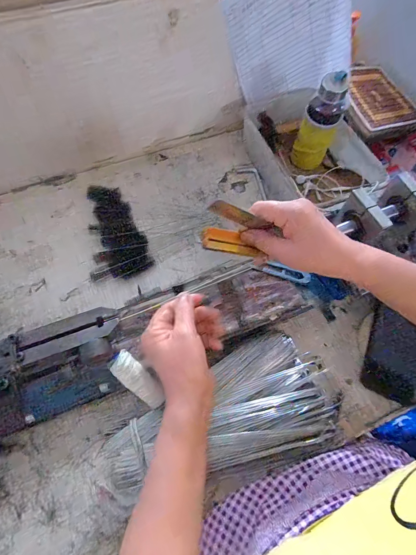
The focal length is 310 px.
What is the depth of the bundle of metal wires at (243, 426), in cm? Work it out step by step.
Opposite edges: (96, 481), (339, 391)
Physical size ≈ 34.5 cm
Size in pixels = sqrt((339 - 96)^2 + (481 - 391)^2) = 259 px
Distance = focal length * physical size / size in pixels = 310 * 34.5 / 259 = 41.3 cm
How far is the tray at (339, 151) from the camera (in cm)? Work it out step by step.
Opposite edges: (247, 107), (386, 181)
Physical size ≈ 29.6 cm
Size in pixels = sqrt((386 - 247)^2 + (181 - 107)^2) = 157 px
Distance = focal length * physical size / size in pixels = 310 * 29.6 / 157 = 58.4 cm
